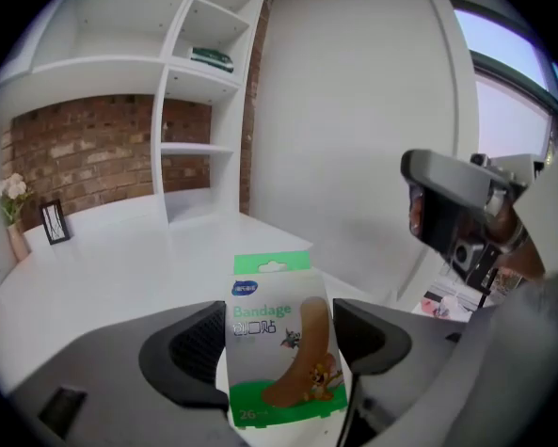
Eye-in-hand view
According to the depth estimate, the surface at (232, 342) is 65 millimeters from the camera.
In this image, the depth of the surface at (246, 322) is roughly 72 millimeters.
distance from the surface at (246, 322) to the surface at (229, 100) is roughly 720 millimeters
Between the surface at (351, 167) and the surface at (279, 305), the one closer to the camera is the surface at (279, 305).
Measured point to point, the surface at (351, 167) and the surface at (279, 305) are 654 millimeters apart.
